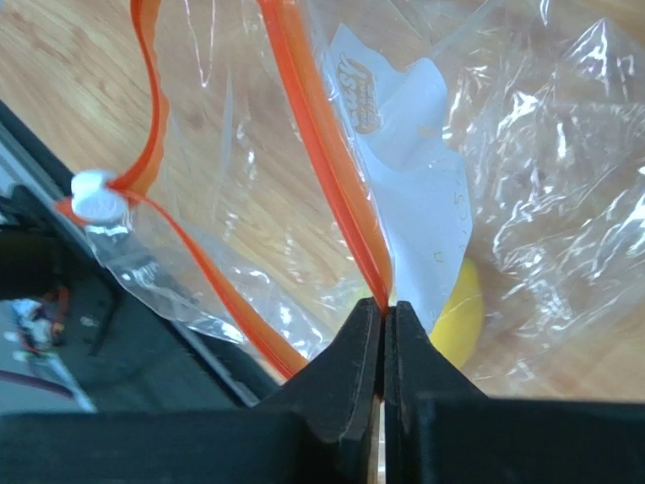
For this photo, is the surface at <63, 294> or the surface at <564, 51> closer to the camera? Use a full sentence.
Of the surface at <63, 294> and the surface at <564, 51>, the camera is closer to the surface at <564, 51>.
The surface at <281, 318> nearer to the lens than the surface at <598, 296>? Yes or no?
No
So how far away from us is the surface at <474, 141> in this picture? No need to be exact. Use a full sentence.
Relative to the camera, the surface at <474, 141> sits at a depth of 287 mm.
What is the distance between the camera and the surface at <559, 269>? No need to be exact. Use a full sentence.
The surface at <559, 269> has a depth from the camera of 264 mm.
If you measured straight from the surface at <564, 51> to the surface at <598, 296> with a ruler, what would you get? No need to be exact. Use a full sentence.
The distance of the surface at <564, 51> from the surface at <598, 296> is about 124 mm.
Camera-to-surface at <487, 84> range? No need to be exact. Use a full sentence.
The picture puts the surface at <487, 84> at a depth of 284 mm.
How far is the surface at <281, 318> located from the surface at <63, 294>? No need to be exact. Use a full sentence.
The surface at <281, 318> and the surface at <63, 294> are 253 mm apart.
